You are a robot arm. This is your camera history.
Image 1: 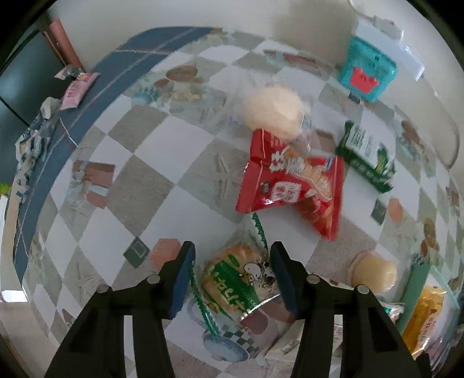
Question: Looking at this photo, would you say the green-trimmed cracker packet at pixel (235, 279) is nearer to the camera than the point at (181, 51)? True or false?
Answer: True.

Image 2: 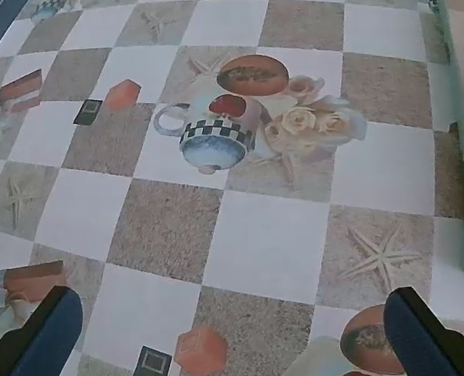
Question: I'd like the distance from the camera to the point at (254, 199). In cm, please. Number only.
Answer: 23.3

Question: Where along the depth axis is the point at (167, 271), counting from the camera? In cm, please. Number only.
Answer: 22.4

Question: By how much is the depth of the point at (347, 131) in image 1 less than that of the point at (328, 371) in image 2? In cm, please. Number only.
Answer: 3.4

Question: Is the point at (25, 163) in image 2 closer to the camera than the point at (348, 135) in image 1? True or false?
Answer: False.

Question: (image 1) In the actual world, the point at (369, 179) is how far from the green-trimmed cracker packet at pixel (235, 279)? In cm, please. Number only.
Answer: 16.3

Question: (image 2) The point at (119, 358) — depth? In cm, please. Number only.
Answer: 20.6

